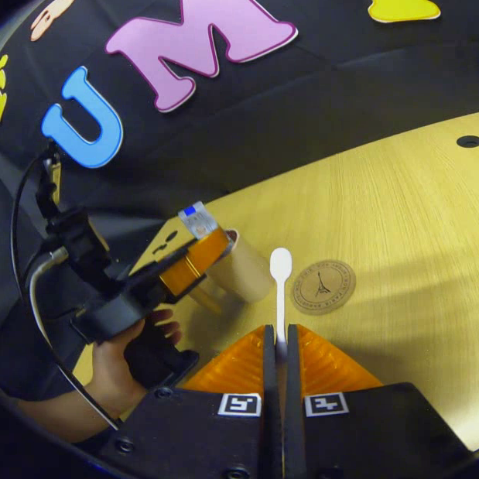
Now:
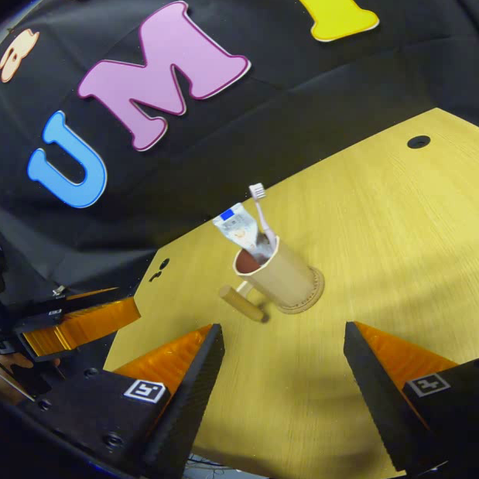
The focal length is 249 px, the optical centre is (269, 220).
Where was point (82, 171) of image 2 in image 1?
[97, 129]
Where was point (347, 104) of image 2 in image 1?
[397, 89]
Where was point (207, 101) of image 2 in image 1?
[244, 65]
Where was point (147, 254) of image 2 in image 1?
[155, 224]
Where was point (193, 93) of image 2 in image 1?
[230, 55]
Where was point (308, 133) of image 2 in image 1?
[350, 114]
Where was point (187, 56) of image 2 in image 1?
[229, 18]
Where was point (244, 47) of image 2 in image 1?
[293, 15]
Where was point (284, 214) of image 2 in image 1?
[312, 197]
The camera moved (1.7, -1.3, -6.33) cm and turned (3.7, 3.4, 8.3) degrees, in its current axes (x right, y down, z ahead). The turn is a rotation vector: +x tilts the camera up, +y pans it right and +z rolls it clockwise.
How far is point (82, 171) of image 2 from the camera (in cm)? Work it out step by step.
Match in image 1: (97, 129)
Lens distortion: too large to triangulate
Depth ≈ 58.7 cm
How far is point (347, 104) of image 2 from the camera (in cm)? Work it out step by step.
Match in image 1: (397, 89)
Lens distortion: too large to triangulate
Depth ≈ 52.5 cm
